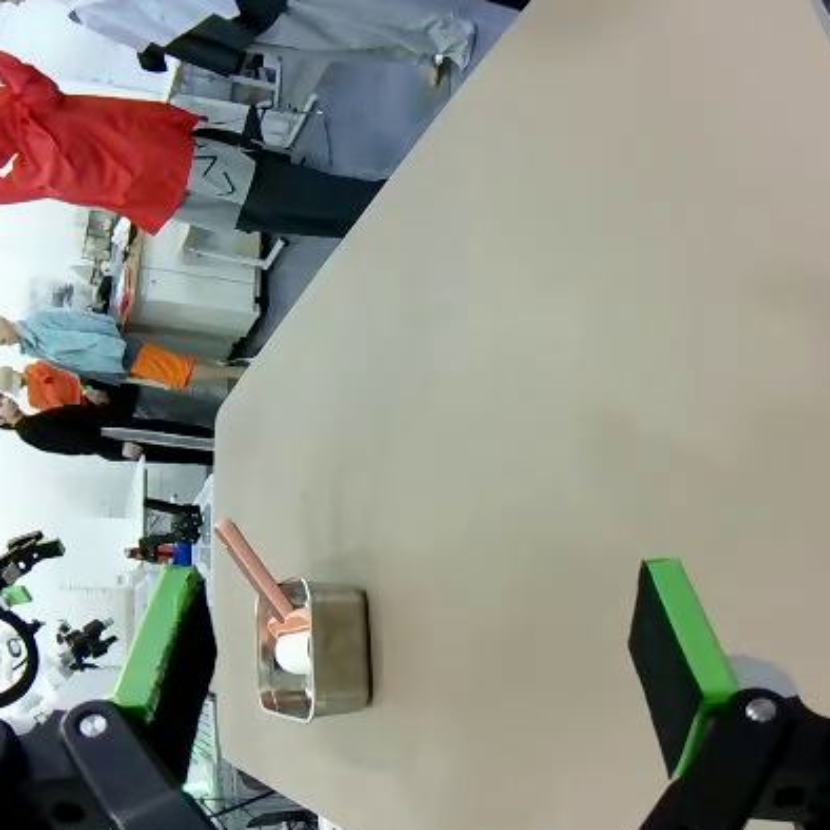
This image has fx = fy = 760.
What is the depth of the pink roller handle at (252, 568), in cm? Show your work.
Real span ≈ 10.4 cm
Endpoints: (220, 522), (285, 615)
Span in pixels = √((285 − 220)² + (615 − 522)²) = 113 px
Distance = focal length × real span ÷ span in pixels = 760 × 10.4 ÷ 113 = 69.9 cm
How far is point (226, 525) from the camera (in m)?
0.675
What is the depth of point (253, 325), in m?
4.726
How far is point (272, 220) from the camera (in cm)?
250.6
